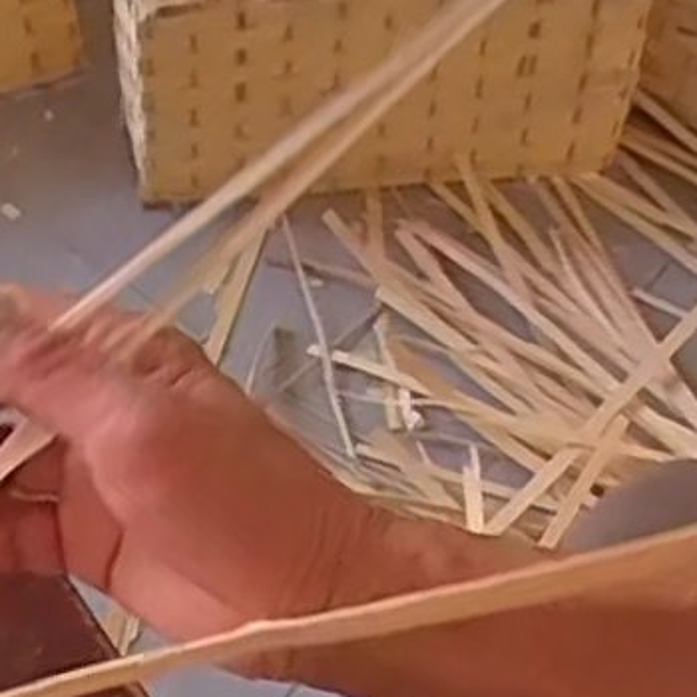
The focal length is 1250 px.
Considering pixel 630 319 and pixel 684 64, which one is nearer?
pixel 630 319

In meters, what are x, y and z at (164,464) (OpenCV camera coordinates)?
(-0.043, 0.027, 0.291)

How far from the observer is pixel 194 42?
40.48 inches

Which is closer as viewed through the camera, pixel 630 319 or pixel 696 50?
pixel 630 319

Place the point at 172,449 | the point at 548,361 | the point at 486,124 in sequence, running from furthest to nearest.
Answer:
the point at 486,124
the point at 548,361
the point at 172,449

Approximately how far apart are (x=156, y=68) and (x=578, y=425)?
446mm

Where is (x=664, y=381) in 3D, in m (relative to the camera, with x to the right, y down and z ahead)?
(0.248, 0.026, 0.990)

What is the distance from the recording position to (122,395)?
29.6cm

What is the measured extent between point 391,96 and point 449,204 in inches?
4.43

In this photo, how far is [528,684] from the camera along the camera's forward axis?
304mm

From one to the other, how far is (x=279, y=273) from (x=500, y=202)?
21.2cm

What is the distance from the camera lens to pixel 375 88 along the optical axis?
1083 millimetres

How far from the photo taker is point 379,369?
1009mm

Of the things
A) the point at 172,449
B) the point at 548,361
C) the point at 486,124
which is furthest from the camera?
the point at 486,124

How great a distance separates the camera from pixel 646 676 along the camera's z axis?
11.68 inches

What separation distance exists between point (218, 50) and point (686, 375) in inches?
18.10

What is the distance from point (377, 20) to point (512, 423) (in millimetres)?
355

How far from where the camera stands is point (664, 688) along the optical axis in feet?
0.971

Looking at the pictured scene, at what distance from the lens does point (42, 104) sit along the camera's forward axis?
118.8 cm

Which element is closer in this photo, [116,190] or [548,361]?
[548,361]

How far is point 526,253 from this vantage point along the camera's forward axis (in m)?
1.107

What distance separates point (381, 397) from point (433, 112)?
0.273m

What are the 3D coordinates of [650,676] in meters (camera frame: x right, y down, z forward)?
(0.072, 0.078, 0.297)
